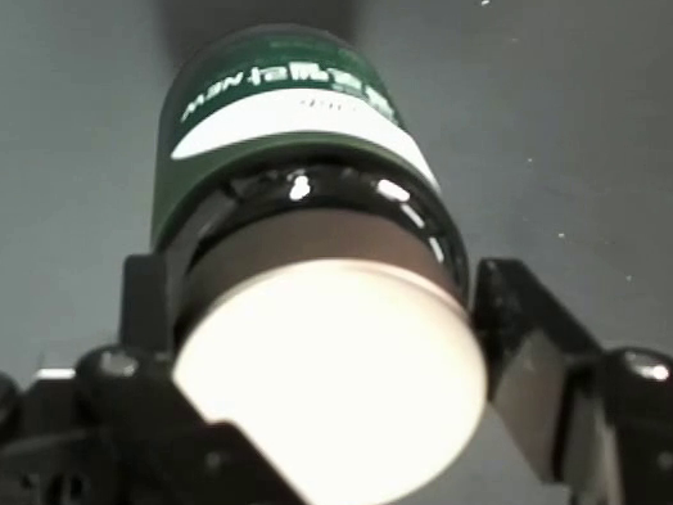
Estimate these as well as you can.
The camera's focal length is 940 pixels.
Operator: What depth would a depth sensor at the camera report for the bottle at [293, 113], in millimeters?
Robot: 197 mm
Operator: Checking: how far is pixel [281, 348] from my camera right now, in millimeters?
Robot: 160 mm
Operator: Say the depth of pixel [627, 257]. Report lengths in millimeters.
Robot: 346 mm
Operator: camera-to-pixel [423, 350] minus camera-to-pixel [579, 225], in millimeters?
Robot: -177 mm
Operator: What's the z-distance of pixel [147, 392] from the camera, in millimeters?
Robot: 115 mm
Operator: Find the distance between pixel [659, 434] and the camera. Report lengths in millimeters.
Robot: 110 mm
